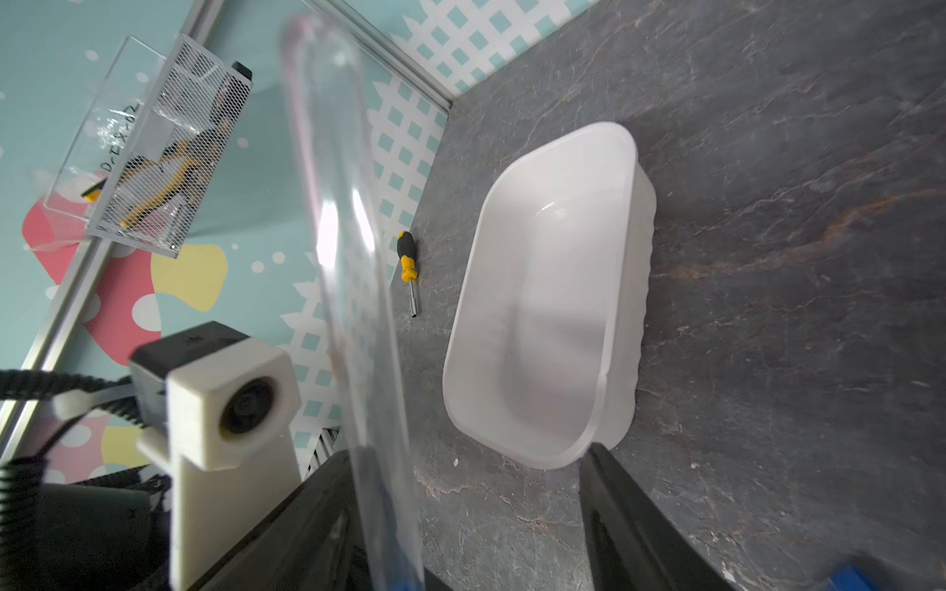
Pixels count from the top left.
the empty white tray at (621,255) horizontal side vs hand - right
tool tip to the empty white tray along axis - 136 millimeters
